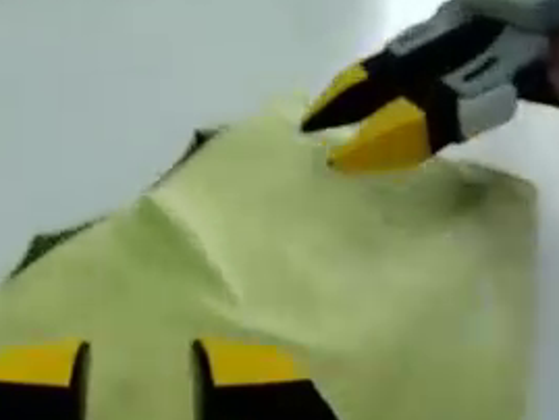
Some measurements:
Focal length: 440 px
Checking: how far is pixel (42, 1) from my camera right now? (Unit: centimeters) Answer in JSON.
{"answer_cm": 45}
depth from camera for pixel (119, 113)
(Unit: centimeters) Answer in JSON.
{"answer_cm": 29}
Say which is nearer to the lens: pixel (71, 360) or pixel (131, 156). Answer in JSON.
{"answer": "pixel (71, 360)"}
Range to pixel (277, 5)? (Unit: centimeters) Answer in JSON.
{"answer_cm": 56}
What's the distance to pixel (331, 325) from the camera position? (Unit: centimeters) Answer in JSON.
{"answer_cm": 19}
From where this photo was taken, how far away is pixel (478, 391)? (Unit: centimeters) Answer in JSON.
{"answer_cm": 18}
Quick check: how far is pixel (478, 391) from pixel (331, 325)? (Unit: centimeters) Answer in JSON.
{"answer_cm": 8}
